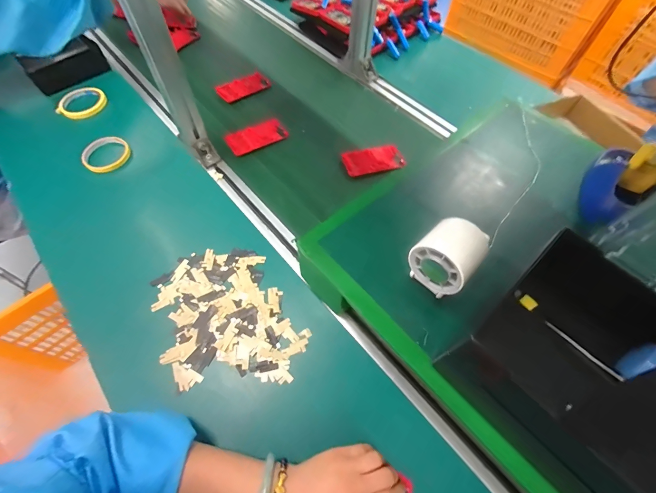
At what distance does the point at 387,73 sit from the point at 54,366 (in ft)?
4.288

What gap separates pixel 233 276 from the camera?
500mm

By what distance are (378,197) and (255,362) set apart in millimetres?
293

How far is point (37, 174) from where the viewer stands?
59.8 centimetres

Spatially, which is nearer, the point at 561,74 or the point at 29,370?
the point at 29,370

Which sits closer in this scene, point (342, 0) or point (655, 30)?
point (342, 0)

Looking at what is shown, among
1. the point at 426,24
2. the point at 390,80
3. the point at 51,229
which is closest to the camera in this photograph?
the point at 51,229

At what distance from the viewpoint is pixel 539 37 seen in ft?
4.409

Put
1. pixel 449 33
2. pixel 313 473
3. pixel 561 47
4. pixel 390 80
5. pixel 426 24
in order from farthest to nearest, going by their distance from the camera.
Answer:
pixel 449 33, pixel 561 47, pixel 426 24, pixel 390 80, pixel 313 473

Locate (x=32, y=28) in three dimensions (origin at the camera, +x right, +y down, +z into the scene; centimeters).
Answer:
(-59.4, -43.7, 63.4)

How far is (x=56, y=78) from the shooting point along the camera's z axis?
70.3cm

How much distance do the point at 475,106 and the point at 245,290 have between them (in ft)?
2.253

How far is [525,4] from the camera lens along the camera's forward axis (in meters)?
1.314

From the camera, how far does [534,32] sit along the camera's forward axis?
1.349 meters

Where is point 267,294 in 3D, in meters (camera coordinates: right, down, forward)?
(-0.092, 0.073, 0.485)

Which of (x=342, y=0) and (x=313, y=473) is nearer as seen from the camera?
(x=313, y=473)

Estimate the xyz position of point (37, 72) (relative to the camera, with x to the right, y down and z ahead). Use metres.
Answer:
(-0.613, -0.367, 0.667)

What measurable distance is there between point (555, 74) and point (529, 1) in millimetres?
313

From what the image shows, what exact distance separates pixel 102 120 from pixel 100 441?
65.9cm

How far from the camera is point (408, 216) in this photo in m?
0.441

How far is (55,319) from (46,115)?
57.8 centimetres

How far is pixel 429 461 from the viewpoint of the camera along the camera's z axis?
2.186 ft

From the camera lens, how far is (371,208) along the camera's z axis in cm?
44.7
